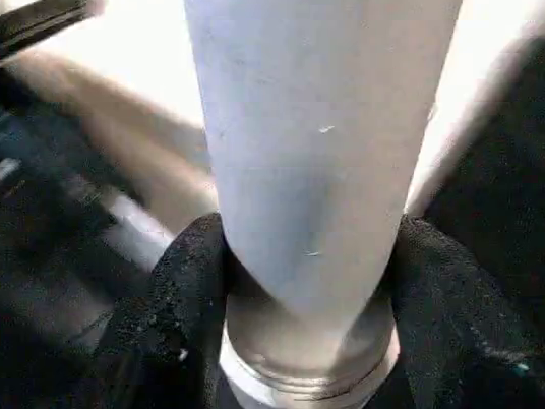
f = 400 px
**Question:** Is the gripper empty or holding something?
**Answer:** Holding something

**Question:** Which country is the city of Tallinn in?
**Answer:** Tallinn is in Estonia.

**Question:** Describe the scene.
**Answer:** A smooth, pale metallic cylinder fills the middle of the view, with a black gripper finger on either side of its lower end. Behind it is a blurry, brightly lit pale object with dark areas around it.

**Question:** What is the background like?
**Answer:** It is blurry, with a bright pale object and dark areas on both sides.

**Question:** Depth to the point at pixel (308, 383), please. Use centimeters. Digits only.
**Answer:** 9.1

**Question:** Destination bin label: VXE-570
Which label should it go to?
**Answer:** VXE-570

